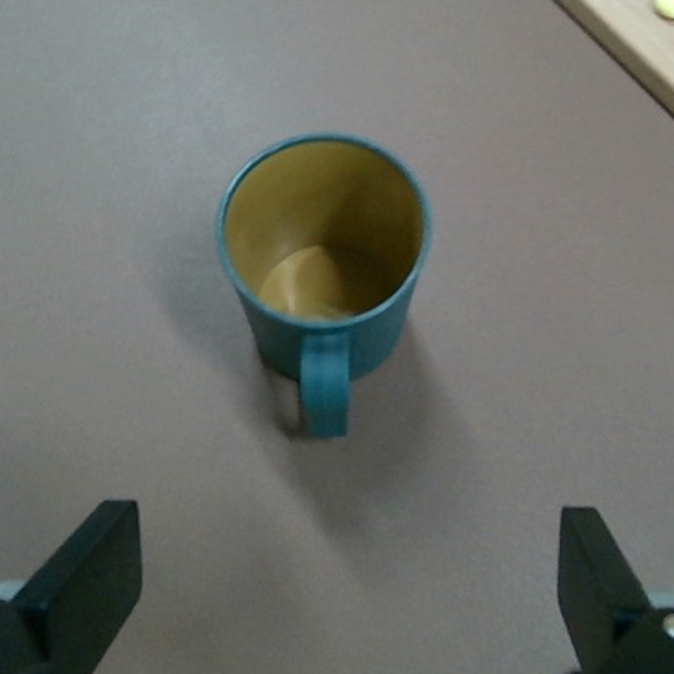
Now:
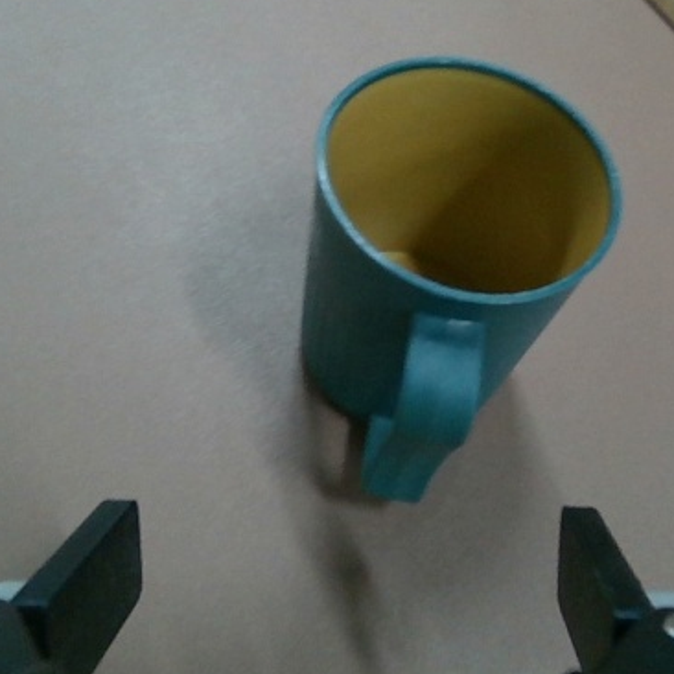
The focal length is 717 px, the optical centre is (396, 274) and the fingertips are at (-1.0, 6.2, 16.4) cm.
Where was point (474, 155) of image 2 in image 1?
[341, 185]
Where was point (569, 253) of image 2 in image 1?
[413, 252]
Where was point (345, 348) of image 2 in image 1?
[275, 345]
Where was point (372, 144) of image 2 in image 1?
[266, 195]
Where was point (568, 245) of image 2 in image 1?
[412, 245]
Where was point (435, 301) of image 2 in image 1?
[310, 330]
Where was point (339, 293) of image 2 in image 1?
[257, 321]
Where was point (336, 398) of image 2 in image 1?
[284, 370]
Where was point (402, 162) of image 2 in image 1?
[292, 198]
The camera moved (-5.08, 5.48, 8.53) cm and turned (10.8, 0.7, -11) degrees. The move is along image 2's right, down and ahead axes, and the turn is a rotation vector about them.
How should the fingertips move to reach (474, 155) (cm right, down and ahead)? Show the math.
In image 1: (341, 185)
Lens distortion: small
Corrected for the turn = (341, 185) rotated by (-10.8, -0.7, 11) degrees = (338, 310)
Parallax in y = 310 - 155 = 155 px
Pixels from centre = 310 - 274 = 36 px
Depth = (focal length * move down - pixels from centre * move ahead) / parallax = (717 * 5.48 - 36 * 8.53) / 155 = (3929.16 - 307.08) / 155 = 3622.08 / 155 = 23.4 cm
Right of the camera = (x - centre x) * depth / focal length = (474 - 396) * 23.4 / 717 = 2.5 cm
Down from the camera = (y - centre y) * depth / focal length = (155 - 274) * 23.4 / 717 = -3.9 cm
Offset = (right, down, depth) - fingertips = (2.5, -3.9, 23.4) - (-1.0, 6.2, 16.4) = (3.5, -10.1, 7.0) cm
Is that point where the fingertips would close? no
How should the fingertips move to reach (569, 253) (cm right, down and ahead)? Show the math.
In image 1: (413, 252)
Lens distortion: small
Corrected for the turn = (413, 252) rotated by (-10.8, -0.7, 11) degrees = (395, 390)
Parallax in x = 395 - 569 = -174 px
Pixels from centre = 395 - 396 = -1 px
Depth = (focal length * move right - pixels from centre * move ahead) / parallax = (717 * (-5.08) - (-1) * 8.53) / (-174) = (-3642.36 - (-8.53)) / (-174) = -3633.83 / (-174) = 20.9 cm
Right of the camera = (x - centre x) * depth / focal length = (569 - 396) * 20.9 / 717 = 5.0 cm
Down from the camera = (y - centre y) * depth / focal length = (253 - 274) * 20.9 / 717 = -0.6 cm
Offset = (right, down, depth) - fingertips = (5.0, -0.6, 20.9) - (-1.0, 6.2, 16.4) = (6.0, -6.8, 4.5) cm
Is that point where the fingertips would close? no
